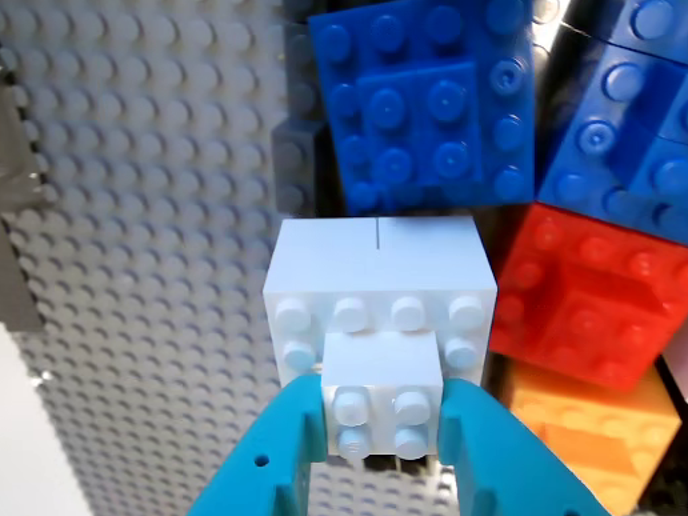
Operator: What's the camera's distance to the red brick at (600, 310)? No need to be exact. Write n/a for anything that's not in the picture.
Robot: approximately 7 cm
Operator: Do you see a blue brick anywhere? Return a boolean.
Robot: true
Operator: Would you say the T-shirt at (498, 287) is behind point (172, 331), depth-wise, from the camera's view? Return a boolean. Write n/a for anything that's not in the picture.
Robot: n/a
